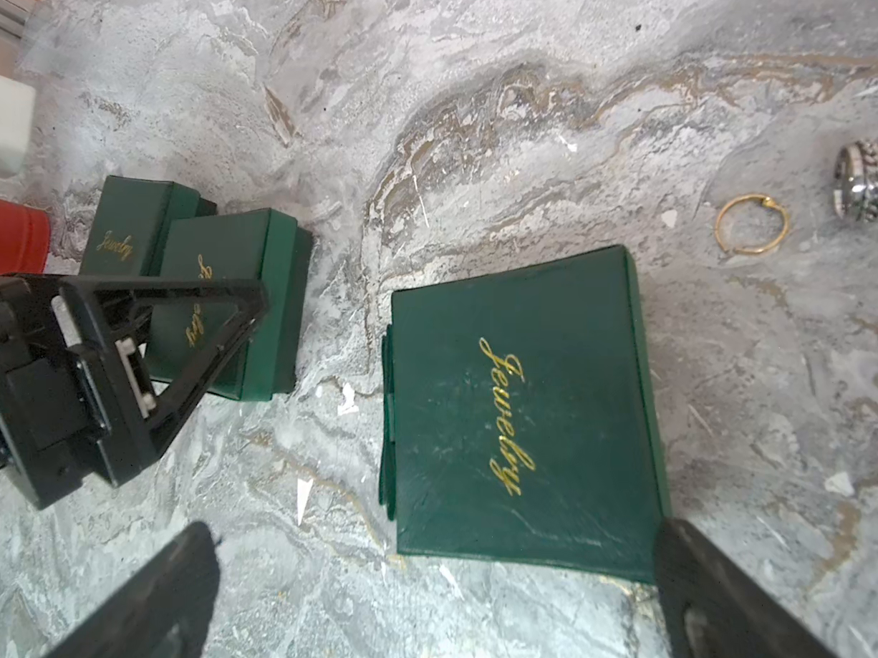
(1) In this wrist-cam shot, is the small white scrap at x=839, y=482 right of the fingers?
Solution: Yes
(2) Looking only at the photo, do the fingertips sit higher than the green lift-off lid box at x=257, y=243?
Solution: No
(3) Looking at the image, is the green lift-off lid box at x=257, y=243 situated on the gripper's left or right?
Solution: Left
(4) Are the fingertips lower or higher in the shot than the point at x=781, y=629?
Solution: Higher
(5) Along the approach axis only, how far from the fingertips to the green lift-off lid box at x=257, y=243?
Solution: 147 mm
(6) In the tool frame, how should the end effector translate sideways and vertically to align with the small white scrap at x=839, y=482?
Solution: Right by 112 mm, down by 22 mm
